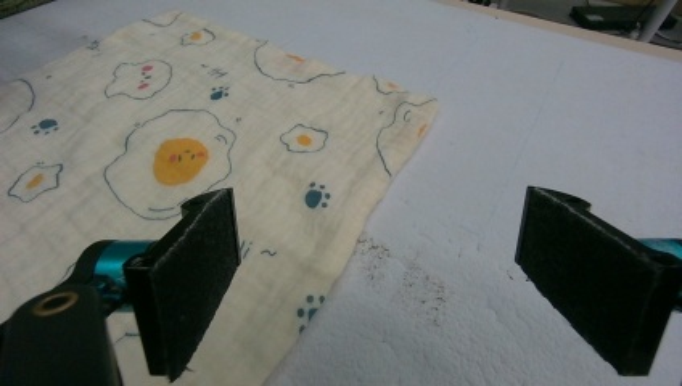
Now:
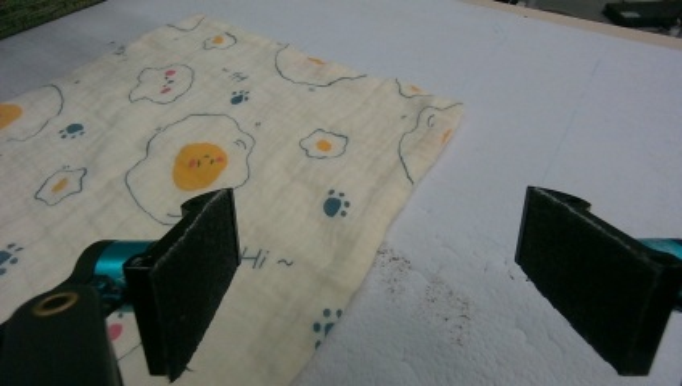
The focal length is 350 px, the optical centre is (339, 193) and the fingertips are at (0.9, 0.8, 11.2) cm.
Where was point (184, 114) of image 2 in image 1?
[163, 110]
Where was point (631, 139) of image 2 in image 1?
[592, 133]
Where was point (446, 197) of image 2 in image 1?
[422, 188]
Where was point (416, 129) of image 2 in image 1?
[393, 124]
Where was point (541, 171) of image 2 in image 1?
[510, 163]
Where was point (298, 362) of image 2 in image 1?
[283, 346]
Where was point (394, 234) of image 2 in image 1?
[373, 223]
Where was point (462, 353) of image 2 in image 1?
[438, 332]
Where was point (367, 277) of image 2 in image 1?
[348, 265]
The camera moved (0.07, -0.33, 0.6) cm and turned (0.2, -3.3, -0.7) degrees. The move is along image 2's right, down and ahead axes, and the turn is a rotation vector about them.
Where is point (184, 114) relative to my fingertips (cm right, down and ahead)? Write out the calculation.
Match in image 1: (163, 110)
Lens distortion: small
With the camera's turn undone = (163, 110) rotated by (-0.2, 3.3, 0.7) degrees = (189, 112)
Shift in x = 189 - 184 = 5 px, too small to triangulate
Depth by eye ≈ 24.1 cm
Right of the camera = (x - centre x) × depth / focal length = (184 - 339) × 24.1 / 350 = -10.7 cm
Down from the camera = (y - centre y) × depth / focal length = (114 - 193) × 24.1 / 350 = -5.4 cm
From the fingertips = (right, down, depth) - fingertips = (-10.7, -5.4, 24.1) - (0.9, 0.8, 11.2) = (-11.6, -6.2, 12.9) cm
Would the fingertips close on that exact spot? no
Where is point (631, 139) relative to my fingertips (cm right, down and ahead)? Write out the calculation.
Match in image 1: (592, 133)
Lens distortion: small
With the camera's turn undone = (592, 133) rotated by (-0.2, 3.3, 0.7) degrees = (625, 135)
Shift in x = 625 - 631 = -6 px, too small to triangulate
Depth by eye ≈ 20.6 cm
Right of the camera ≈ 17.4 cm
Down from the camera ≈ -3.2 cm
From the fingertips = (right, down, depth) - fingertips = (17.4, -3.2, 20.6) - (0.9, 0.8, 11.2) = (16.5, -4.0, 9.4) cm
Would the fingertips close on that exact spot? no
